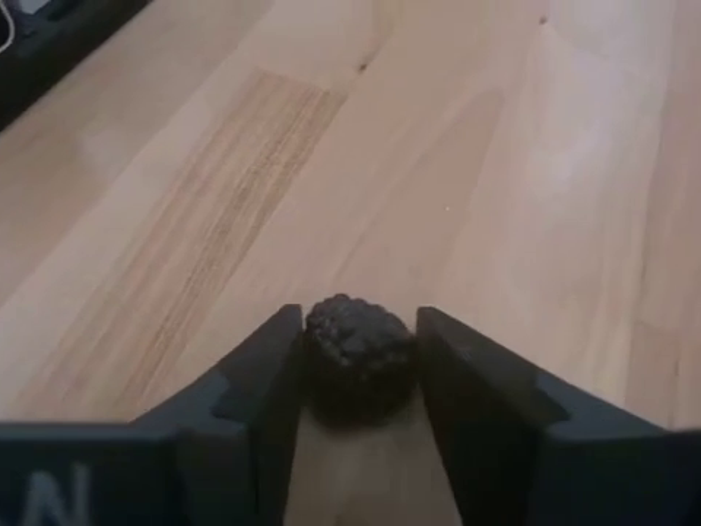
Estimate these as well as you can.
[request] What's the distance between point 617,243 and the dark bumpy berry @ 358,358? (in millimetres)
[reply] About 80 millimetres.
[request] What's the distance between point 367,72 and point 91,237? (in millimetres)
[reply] About 102 millimetres.
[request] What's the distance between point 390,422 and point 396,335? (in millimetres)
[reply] About 19 millimetres.
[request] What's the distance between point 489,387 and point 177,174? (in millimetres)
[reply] About 101 millimetres.
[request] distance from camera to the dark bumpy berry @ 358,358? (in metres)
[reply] About 0.097 metres.
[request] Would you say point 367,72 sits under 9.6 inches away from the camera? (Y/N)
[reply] Y.
